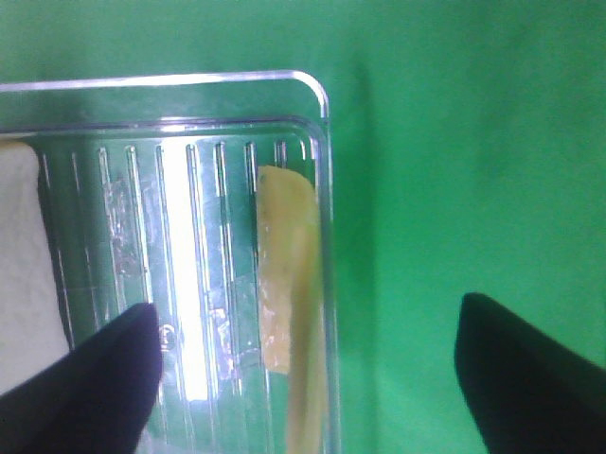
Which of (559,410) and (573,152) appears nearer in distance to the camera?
(559,410)

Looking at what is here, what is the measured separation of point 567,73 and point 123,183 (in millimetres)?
165

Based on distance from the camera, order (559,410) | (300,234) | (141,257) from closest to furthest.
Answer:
(559,410), (300,234), (141,257)

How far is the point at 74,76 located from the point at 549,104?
17.0 centimetres

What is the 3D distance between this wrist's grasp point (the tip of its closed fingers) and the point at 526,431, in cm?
5.3

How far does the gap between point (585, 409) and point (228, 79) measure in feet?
0.47

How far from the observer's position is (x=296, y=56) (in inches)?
6.63

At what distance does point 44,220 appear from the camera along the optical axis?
182 millimetres

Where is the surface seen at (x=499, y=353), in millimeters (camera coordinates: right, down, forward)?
(41, 30, 99)

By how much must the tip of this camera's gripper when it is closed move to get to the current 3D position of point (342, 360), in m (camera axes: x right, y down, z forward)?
(0.016, 0.030, 0.074)

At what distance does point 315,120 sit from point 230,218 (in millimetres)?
49

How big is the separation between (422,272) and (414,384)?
48 mm

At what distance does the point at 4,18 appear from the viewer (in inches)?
6.71

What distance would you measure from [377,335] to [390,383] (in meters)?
0.02

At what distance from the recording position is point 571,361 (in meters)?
0.09

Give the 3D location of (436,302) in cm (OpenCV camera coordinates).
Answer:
(5.2, 3.6, 18.7)

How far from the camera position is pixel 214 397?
198 mm

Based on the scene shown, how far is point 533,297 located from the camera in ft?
0.60

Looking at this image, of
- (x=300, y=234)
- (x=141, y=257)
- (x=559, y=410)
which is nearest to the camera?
(x=559, y=410)

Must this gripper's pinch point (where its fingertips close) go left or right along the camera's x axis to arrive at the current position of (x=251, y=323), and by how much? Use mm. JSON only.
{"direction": "left", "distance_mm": 21}

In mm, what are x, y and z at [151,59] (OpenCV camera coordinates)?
(-54, -54, 171)

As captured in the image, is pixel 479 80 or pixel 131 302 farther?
pixel 131 302

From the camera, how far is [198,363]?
19.5 cm

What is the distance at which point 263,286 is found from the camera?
0.18 meters

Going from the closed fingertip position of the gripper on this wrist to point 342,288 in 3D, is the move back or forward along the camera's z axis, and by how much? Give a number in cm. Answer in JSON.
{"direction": "forward", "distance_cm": 6.7}

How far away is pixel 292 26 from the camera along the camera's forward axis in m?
0.17

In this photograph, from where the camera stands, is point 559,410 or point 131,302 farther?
point 131,302
